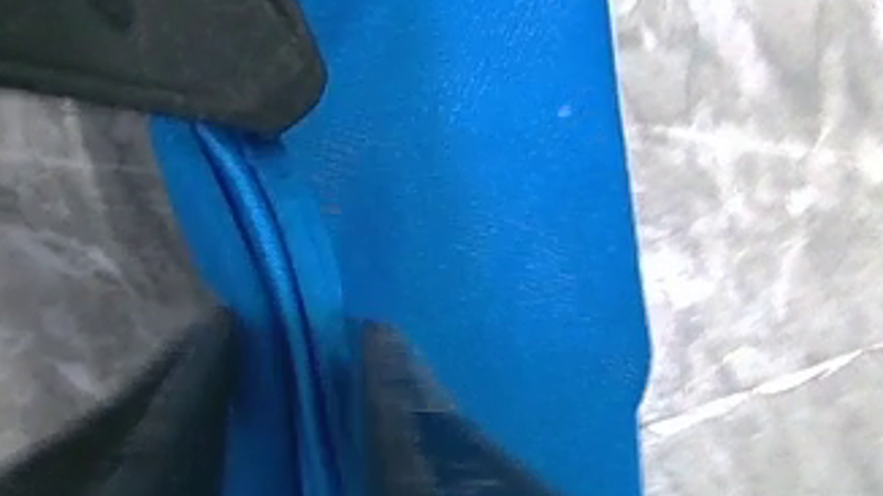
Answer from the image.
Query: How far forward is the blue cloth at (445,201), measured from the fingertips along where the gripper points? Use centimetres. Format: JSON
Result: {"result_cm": 3.5}
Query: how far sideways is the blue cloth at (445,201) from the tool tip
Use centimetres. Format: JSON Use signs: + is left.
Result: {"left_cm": -2.4}
